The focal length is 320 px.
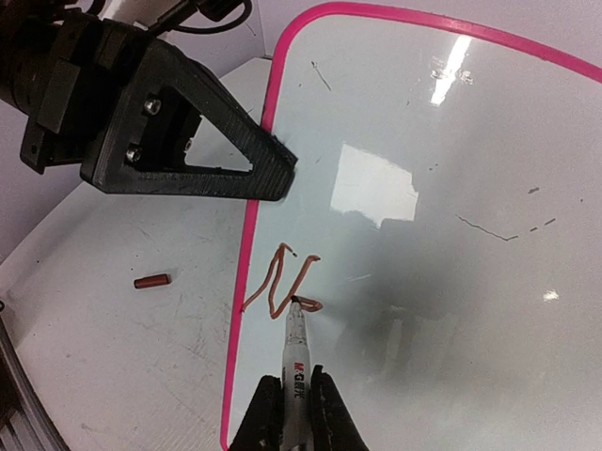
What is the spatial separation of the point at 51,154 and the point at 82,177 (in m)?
0.018

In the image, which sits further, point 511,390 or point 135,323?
point 135,323

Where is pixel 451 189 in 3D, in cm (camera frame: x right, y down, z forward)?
(5.8, -1.4, 10.9)

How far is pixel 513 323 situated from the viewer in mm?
108

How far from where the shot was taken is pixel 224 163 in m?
0.454

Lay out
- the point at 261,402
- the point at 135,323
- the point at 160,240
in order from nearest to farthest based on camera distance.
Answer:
the point at 261,402, the point at 135,323, the point at 160,240

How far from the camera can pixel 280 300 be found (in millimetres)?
148

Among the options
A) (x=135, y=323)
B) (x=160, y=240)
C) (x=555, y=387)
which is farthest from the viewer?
(x=160, y=240)

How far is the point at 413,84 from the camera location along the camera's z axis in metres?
0.105

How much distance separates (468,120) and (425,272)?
2.37 inches

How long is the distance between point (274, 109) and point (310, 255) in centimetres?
6.3

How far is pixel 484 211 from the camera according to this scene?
10.5 centimetres

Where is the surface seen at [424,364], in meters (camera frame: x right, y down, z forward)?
(0.058, 0.061, 0.127)

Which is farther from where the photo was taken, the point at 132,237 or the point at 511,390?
the point at 132,237

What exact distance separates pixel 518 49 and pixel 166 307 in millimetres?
354

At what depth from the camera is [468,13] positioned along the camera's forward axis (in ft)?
1.284

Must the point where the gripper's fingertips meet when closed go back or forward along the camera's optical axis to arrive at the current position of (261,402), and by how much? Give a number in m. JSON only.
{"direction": "back", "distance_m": 0.018}

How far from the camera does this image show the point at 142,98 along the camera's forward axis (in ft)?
0.361

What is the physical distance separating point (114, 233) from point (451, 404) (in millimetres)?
422

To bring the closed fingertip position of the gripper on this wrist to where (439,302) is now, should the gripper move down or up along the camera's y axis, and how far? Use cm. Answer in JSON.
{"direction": "up", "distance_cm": 2.1}

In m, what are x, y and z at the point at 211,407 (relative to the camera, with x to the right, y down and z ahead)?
(-0.075, 0.163, 0.256)

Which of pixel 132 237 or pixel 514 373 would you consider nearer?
pixel 514 373

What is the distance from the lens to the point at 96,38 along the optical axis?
0.089 metres

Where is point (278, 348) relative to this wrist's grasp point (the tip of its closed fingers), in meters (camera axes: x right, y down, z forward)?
(-0.010, 0.010, 0.061)

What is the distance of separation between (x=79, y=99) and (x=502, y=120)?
0.153 metres

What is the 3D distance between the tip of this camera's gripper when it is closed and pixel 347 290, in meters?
0.051

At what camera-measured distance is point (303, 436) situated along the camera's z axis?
0.075 metres
